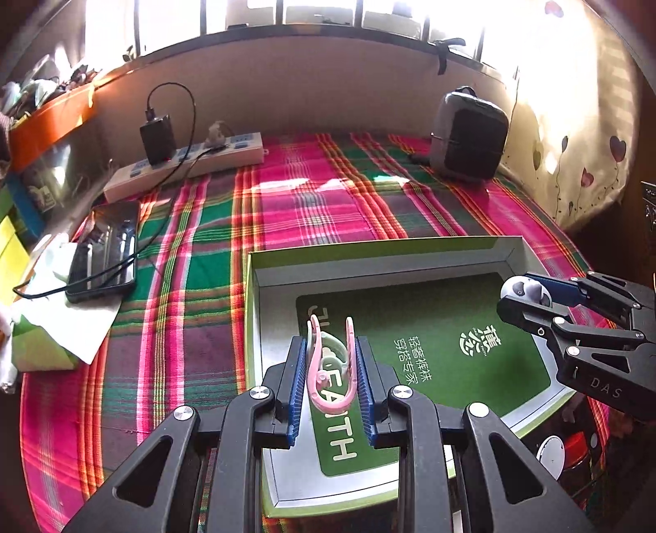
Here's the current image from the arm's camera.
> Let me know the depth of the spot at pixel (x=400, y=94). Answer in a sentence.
The image puts the spot at pixel (x=400, y=94) at a depth of 385 mm.
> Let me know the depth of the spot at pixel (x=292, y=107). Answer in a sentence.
The image puts the spot at pixel (x=292, y=107) at a depth of 384 mm.
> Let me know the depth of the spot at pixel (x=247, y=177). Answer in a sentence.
The image puts the spot at pixel (x=247, y=177) at a depth of 285 mm.
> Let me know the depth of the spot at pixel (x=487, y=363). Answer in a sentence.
The image puts the spot at pixel (x=487, y=363) at a depth of 146 mm.
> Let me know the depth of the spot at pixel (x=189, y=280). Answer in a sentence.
The image puts the spot at pixel (x=189, y=280) at a depth of 179 mm.
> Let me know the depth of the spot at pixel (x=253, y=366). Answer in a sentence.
The image puts the spot at pixel (x=253, y=366) at a depth of 120 mm.
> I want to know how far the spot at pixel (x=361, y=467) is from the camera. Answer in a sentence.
From where the picture was taken, the spot at pixel (x=361, y=467) is about 106 mm away.
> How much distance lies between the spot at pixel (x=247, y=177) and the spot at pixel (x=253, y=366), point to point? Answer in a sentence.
Measured point to point, the spot at pixel (x=247, y=177) and the spot at pixel (x=253, y=366) are 245 mm apart.
